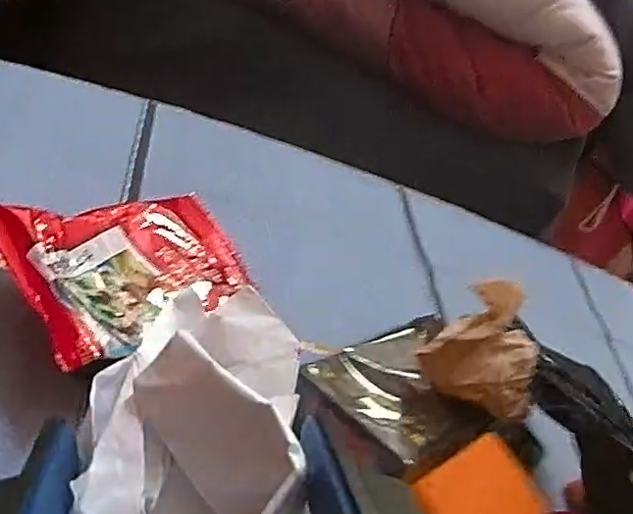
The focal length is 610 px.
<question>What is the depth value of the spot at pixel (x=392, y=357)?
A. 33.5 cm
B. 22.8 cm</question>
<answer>B.</answer>
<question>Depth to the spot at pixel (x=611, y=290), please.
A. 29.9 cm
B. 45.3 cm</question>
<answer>B.</answer>
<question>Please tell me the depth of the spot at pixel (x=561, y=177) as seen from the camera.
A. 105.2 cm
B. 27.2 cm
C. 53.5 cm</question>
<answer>C.</answer>
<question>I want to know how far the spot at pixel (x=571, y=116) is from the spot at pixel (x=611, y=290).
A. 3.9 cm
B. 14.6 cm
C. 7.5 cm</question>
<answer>B.</answer>
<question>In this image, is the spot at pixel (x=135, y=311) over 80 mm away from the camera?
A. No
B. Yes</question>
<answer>B.</answer>
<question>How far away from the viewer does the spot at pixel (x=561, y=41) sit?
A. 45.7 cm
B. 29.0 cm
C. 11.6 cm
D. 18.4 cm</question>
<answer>A.</answer>
